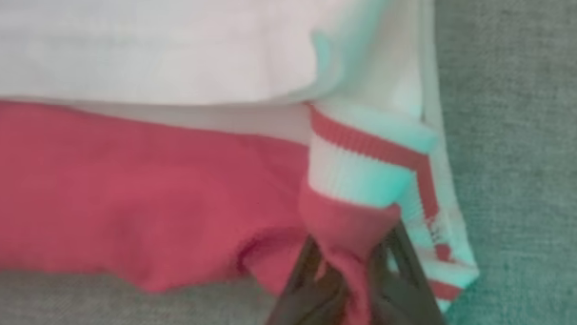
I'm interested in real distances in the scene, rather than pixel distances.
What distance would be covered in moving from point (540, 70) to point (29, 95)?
0.11 m

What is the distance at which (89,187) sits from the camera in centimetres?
11.1

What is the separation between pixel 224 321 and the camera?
11.2 cm

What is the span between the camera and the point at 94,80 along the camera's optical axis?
10.6 centimetres

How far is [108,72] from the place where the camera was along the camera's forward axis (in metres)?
0.11

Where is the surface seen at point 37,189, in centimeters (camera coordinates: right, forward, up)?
(-5.6, 11.4, -0.6)

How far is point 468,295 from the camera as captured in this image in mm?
100

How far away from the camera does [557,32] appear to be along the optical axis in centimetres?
9.8

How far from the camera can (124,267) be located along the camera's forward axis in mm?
112

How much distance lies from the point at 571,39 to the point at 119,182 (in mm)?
106

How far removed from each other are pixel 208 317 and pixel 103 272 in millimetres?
26

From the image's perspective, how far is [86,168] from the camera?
0.11 m

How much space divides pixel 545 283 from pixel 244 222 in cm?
6.8

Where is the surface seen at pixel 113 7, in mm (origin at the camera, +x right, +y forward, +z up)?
(-36, 104, 32)

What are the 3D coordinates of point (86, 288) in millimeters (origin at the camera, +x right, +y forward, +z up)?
(-49, 120, -31)

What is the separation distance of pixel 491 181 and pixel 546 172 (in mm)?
12

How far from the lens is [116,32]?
0.340 ft
